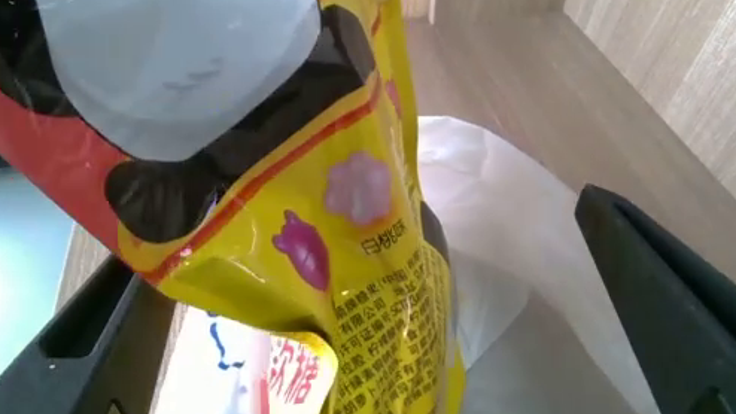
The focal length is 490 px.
Along the camera's viewing axis, the spot at pixel (x=610, y=103) is 426 millimeters out.
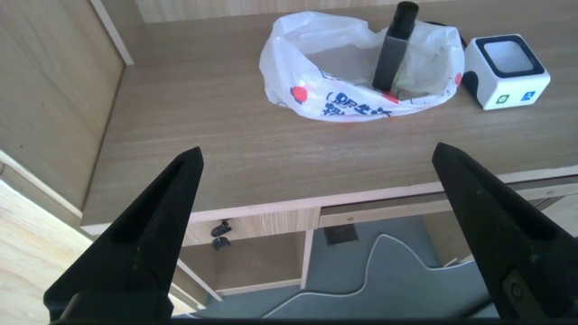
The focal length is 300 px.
Along the camera's viewing axis, the spot at pixel (x=558, y=38) is 612 millimeters out.
